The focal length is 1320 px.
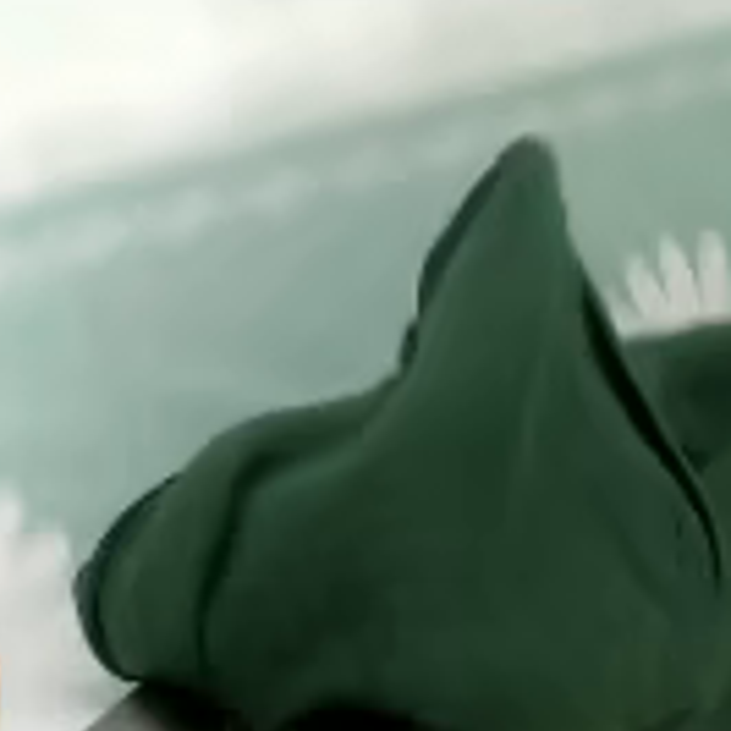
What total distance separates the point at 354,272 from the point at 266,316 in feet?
0.12

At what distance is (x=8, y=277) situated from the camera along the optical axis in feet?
1.38

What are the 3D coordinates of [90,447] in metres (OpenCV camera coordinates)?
(-0.089, 0.026, 0.421)

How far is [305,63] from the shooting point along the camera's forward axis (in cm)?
47.4

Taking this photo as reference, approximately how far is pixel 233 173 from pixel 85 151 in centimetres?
5.1

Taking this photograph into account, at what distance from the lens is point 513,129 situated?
0.51 m

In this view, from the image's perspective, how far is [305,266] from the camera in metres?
0.46

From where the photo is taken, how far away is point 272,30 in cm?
47.0

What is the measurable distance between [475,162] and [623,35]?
0.09 metres

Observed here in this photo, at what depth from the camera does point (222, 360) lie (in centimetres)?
44.4

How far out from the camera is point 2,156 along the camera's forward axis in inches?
16.75

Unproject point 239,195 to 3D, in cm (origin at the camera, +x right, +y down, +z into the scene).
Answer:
(-4.3, -5.8, 45.6)

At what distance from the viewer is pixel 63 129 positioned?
17.13 inches

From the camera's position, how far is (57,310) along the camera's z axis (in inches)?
16.71

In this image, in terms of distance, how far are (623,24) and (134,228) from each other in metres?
0.22

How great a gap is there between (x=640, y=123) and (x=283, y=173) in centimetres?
15.1

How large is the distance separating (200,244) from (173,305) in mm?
23

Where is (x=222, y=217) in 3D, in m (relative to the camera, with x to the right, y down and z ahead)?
(-0.049, -0.050, 0.453)
